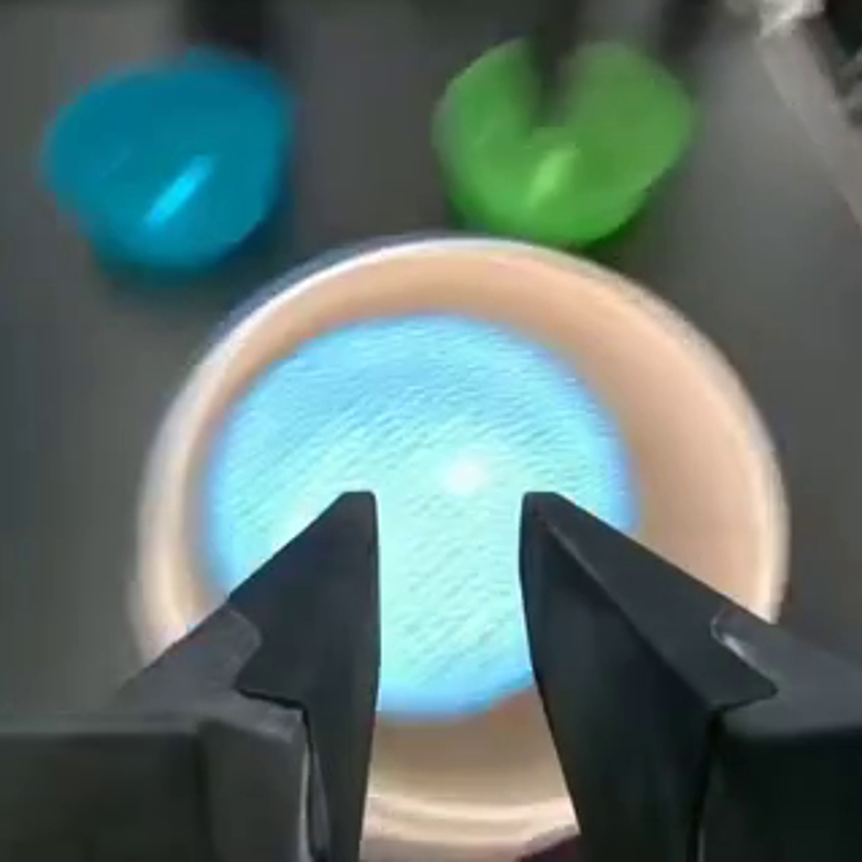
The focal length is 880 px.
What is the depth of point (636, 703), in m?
0.071
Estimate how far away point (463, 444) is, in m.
0.249
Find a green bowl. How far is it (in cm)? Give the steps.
Position in the image: (549, 182)
Edge pixels: (435, 141), (684, 148)
Apparent size = √((684 - 435)² + (148 - 141)²) = 249 px
Physical size ≈ 11.8 cm
Distance = focal length · physical size / apparent size = 880 · 11.8 / 249 = 41.7 cm
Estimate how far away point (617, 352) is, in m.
0.264
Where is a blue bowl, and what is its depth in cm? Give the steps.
Position in the image: (171, 136)
Edge pixels: (60, 201), (288, 133)
Apparent size = √((288 - 60)² + (201 - 133)²) = 238 px
Physical size ≈ 11.3 cm
Distance = focal length · physical size / apparent size = 880 · 11.3 / 238 = 41.8 cm
